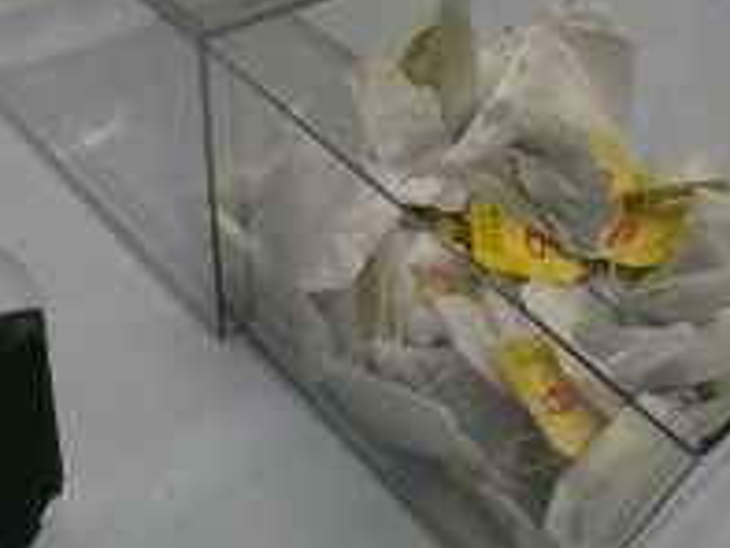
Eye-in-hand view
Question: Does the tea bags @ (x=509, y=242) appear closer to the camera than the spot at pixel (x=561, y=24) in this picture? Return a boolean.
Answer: True

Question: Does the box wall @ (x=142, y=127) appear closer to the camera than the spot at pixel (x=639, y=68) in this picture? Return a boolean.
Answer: True

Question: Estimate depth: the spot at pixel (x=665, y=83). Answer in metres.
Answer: 0.268 metres

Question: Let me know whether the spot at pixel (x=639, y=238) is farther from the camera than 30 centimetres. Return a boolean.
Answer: False

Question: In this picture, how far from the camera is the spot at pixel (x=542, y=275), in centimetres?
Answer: 22.6 centimetres

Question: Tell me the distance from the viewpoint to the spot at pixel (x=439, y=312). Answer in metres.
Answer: 0.194 metres

